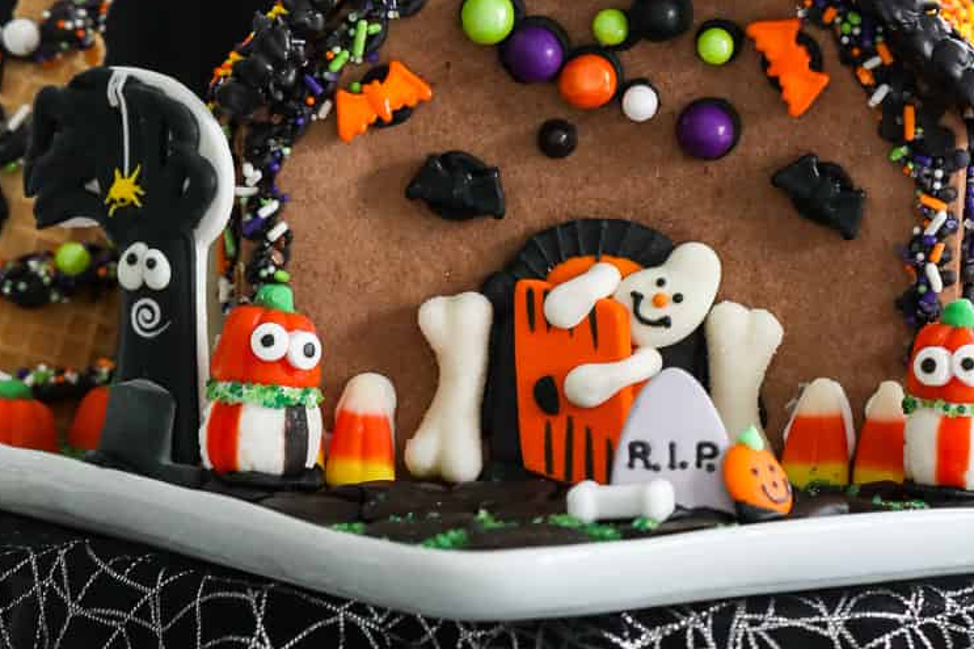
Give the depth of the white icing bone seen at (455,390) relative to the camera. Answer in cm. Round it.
70 centimeters

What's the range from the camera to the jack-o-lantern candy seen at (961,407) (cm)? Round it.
68 centimeters

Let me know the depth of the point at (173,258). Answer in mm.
691 millimeters

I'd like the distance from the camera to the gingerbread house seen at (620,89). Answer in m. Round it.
0.70 meters

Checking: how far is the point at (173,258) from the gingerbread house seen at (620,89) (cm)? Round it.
11 centimeters

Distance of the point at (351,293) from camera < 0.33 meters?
No

